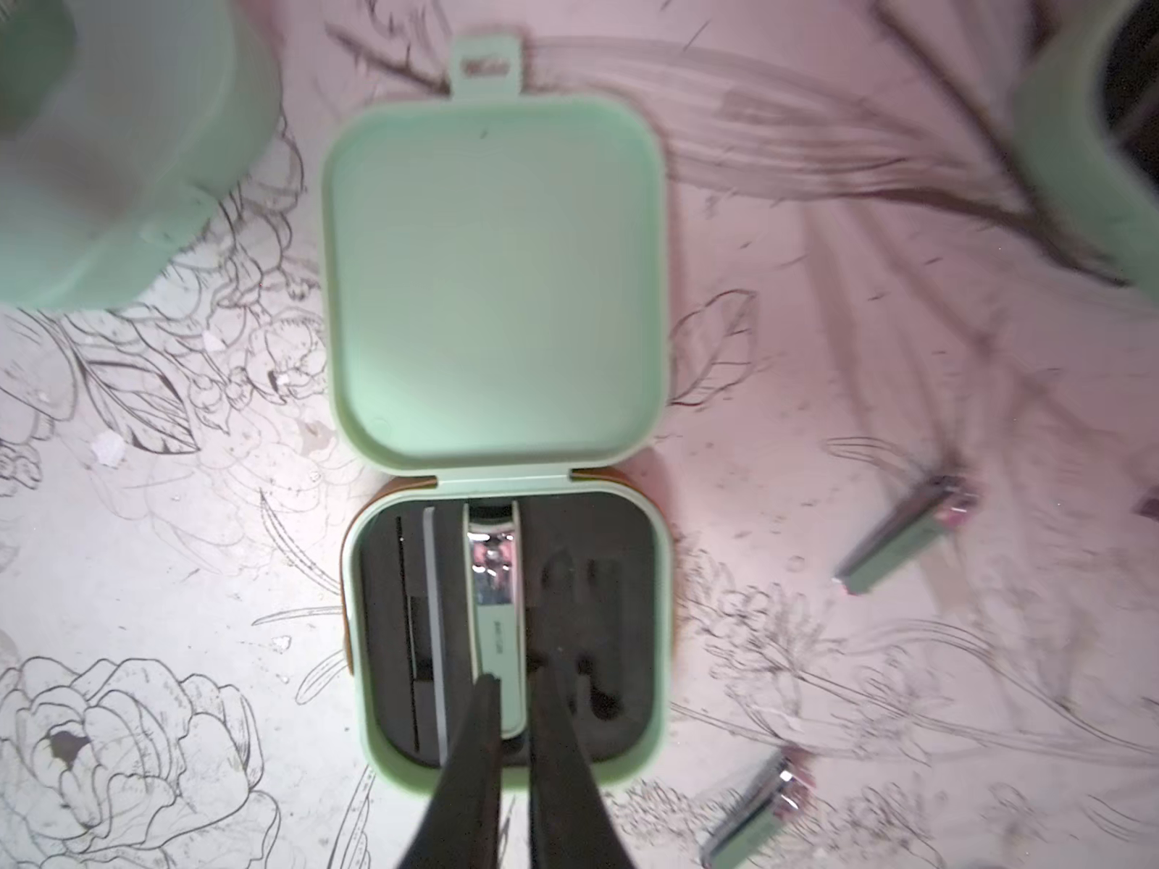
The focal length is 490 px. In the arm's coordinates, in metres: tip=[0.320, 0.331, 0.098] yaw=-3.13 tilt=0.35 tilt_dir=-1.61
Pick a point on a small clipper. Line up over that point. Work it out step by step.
Small clipper: at (494, 523)
Going straight down, the gripper lands at: (515, 569)
Offset right in the picture ≈ -0.007 m
Offset up in the picture ≈ 0.013 m
Picture right, in the arm's axes = (cos(yaw), sin(yaw)) = (cos(-3.13), sin(-3.13)) = (-1.000, -0.012)
Picture up, in the arm's axes = (-sin(yaw), cos(yaw)) = (0.012, -1.000)
Move = offset right × picture right + offset up × picture up = -0.007 × (-1.000, -0.012) + 0.013 × (0.012, -1.000) = (0.007, -0.013) m
Goal = tip + move = (0.320, 0.331) + (0.007, -0.013) = (0.327, 0.318) m
Distance to move = √(0.007² + (-0.013)²) = 0.015 m
Lined up before the move (within 0.02 m)? 0.015 < 0.02, so yes
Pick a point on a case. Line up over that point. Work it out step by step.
Case: at (494, 197)
Going straight down, the gripper lands at: (515, 569)
Offset right in the picture ≈ -0.007 m
Offset up in the picture ≈ 0.111 m
Picture right, in the arm's axes = (cos(yaw), sin(yaw)) = (cos(-3.13), sin(-3.13)) = (-1.000, -0.012)
Picture up, in the arm's axes = (-sin(yaw), cos(yaw)) = (0.012, -1.000)
Move = offset right × picture right + offset up × picture up = -0.007 × (-1.000, -0.012) + 0.111 × (0.012, -1.000) = (0.008, -0.111) m
Goal = tip + move = (0.320, 0.331) + (0.008, -0.111) = (0.328, 0.220) m
Distance to move = √(0.008² + (-0.111)²) = 0.111 m
Lined up before the move (within 0.02 m)? 0.111 ≥ 0.02, so no
